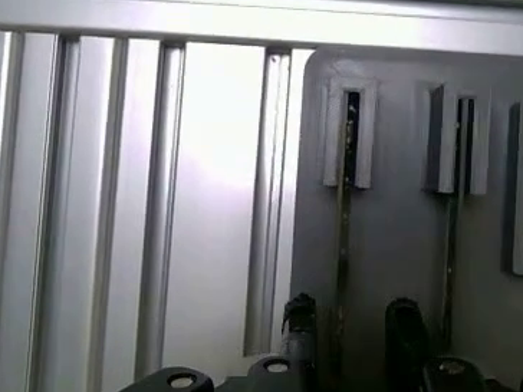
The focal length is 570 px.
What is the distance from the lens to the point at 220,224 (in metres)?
0.209

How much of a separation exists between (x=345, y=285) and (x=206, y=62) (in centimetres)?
9.5

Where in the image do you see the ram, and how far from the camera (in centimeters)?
[348,145], 17.6 centimeters

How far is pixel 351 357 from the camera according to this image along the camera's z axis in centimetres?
19.9

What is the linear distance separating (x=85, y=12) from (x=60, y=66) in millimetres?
22

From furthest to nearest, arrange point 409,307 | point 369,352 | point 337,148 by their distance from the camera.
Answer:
point 369,352, point 337,148, point 409,307

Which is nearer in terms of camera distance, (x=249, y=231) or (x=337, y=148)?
(x=337, y=148)

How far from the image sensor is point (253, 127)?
8.14 inches

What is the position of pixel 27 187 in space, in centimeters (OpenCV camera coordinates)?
(-8.5, -0.4, 21.4)

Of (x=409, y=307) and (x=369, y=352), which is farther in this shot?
(x=369, y=352)

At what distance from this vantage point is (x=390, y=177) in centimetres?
19.6

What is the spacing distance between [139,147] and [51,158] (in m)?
0.034

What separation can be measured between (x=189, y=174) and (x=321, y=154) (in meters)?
0.050

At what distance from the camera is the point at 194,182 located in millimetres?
209

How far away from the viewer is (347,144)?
0.176 m

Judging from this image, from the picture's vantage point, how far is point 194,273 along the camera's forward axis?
0.210m

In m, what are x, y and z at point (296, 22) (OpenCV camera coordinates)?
(0.013, -0.064, 0.202)

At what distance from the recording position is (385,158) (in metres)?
0.196
